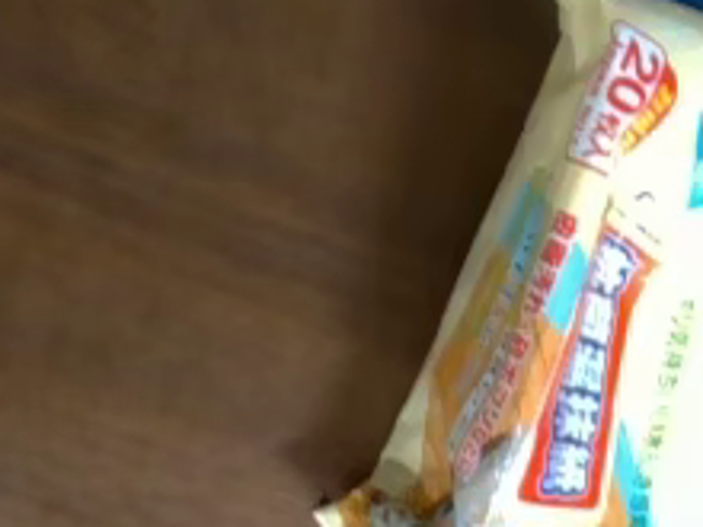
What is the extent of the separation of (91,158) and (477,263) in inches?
4.82

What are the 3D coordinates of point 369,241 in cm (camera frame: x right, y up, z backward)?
(0.6, 0.7, -33.5)

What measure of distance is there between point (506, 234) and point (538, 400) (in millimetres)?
51

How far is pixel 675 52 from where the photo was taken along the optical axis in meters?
0.29

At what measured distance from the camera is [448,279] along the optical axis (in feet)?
1.11

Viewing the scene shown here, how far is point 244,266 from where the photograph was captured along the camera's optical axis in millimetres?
330

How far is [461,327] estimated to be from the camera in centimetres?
31.4

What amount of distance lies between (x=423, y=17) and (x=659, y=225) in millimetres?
99

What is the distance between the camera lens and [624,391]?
0.32m

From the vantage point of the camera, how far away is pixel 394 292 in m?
0.34

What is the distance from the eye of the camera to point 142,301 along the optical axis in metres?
0.33

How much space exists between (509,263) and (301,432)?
0.09m

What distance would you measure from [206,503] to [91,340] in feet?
0.21

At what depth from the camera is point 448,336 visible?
1.057ft

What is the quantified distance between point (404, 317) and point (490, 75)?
83 millimetres

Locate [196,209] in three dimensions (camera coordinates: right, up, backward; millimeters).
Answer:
(-48, 16, -327)

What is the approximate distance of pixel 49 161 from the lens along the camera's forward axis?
320mm

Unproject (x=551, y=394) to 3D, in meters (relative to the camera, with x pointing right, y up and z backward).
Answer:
(0.057, -0.037, -0.292)
